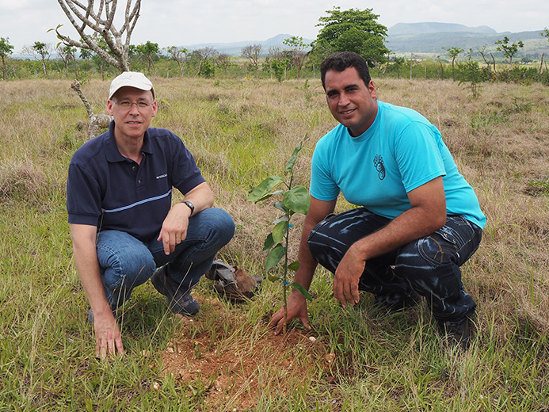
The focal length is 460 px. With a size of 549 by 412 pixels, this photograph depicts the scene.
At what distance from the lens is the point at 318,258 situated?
7.29 ft

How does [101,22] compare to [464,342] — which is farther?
[101,22]

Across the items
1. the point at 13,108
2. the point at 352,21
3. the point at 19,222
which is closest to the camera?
the point at 19,222

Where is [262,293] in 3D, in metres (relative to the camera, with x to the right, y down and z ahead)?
(-0.06, 0.46, 2.43)

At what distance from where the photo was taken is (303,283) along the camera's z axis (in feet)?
7.16

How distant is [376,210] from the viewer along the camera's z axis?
88.5 inches

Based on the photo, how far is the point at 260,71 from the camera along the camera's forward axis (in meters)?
26.2

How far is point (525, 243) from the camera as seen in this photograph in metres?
3.08

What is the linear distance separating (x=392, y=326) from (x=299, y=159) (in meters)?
2.86

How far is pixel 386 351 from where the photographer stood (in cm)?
199

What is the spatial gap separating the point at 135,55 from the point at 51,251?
29326mm

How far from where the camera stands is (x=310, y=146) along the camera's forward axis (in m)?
5.37

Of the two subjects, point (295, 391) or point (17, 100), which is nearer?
point (295, 391)

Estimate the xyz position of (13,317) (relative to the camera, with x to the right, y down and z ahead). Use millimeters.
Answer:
(-1254, 534, 2208)

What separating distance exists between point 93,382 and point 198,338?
481mm

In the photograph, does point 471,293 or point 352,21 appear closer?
point 471,293

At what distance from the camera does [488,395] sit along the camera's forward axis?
1691 mm

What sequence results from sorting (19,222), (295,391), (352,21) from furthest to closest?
1. (352,21)
2. (19,222)
3. (295,391)

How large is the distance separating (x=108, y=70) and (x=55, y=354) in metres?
27.7

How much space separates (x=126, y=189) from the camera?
2.10 metres

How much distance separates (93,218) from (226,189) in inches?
85.2

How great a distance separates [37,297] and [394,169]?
1869mm

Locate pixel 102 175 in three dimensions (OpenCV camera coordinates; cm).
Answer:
(-76, -13, 202)
